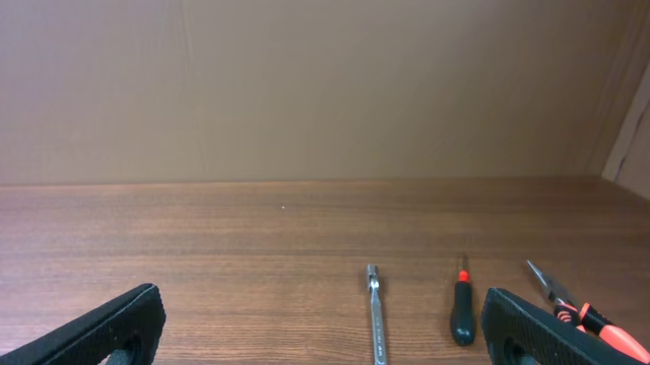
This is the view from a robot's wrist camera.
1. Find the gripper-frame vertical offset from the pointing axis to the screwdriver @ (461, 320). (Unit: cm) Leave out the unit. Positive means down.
17.3
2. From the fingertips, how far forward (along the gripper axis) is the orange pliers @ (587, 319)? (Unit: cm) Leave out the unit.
15.8
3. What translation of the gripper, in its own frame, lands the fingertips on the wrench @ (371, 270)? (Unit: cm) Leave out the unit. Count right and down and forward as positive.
[5.4, 17.5, 22.7]
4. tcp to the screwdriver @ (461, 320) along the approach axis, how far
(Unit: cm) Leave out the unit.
15.2
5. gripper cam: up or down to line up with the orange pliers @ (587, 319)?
down
